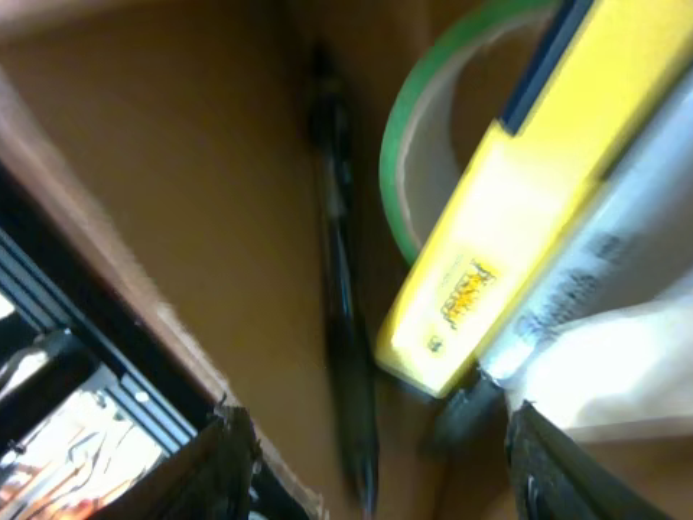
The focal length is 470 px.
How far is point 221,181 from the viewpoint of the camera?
11.6cm

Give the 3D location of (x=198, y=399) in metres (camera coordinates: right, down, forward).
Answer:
(-0.097, 0.093, 0.319)

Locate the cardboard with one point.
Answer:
(129,130)

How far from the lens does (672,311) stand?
0.097 metres

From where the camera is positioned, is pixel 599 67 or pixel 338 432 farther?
pixel 338 432

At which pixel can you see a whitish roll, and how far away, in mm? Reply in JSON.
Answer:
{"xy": [690, 354], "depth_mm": 94}

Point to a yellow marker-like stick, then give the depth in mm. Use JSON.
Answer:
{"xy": [506, 230], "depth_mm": 98}

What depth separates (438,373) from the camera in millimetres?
127

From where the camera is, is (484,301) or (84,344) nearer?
(484,301)

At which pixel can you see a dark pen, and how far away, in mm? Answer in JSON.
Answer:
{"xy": [335, 275], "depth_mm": 139}

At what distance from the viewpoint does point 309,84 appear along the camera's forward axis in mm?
152

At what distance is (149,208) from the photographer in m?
0.100

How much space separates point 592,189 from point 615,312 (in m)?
0.033

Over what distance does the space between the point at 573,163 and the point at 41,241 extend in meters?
0.283

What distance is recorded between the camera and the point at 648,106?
0.252ft

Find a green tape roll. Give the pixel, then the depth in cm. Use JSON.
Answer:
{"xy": [410, 133], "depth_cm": 11.3}

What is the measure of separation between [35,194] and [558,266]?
273 millimetres

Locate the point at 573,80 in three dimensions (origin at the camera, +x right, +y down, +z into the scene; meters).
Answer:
(0.041, -0.032, 0.080)

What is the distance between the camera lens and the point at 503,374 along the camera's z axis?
119 millimetres

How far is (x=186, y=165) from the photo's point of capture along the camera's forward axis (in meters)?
0.109

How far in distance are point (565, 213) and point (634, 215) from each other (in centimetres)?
1.3
